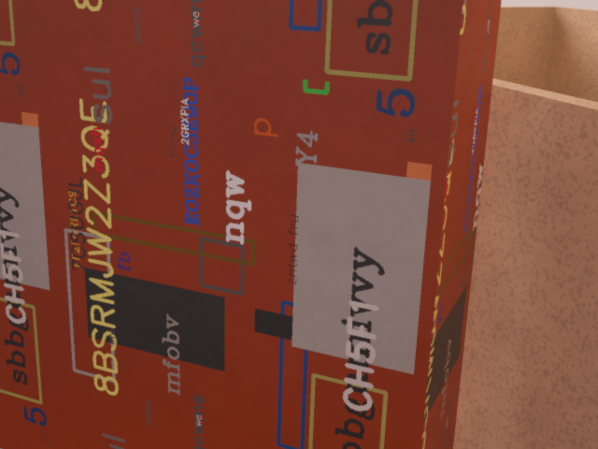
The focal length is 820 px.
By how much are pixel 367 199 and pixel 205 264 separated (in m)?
0.07

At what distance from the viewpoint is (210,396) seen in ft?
0.99

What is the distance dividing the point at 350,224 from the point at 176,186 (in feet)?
0.21

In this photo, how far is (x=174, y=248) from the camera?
29.1 centimetres

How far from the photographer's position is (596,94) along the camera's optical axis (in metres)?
0.77

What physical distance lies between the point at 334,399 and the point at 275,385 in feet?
0.07

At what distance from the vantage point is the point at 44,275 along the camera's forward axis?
320mm

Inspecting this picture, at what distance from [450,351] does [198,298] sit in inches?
3.67

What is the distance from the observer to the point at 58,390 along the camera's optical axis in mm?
335

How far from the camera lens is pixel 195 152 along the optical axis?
0.28 m

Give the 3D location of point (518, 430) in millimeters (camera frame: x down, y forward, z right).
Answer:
(80, 318, 85)

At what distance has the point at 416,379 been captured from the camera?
267mm

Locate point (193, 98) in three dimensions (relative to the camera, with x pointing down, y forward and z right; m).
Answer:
(-0.042, 0.271, -0.035)

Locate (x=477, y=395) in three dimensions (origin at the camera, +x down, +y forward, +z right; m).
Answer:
(0.070, 0.339, 0.074)

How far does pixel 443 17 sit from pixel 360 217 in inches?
2.60

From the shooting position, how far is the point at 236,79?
0.861 feet

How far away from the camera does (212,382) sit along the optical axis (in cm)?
30.1

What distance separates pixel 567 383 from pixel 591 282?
4.0cm
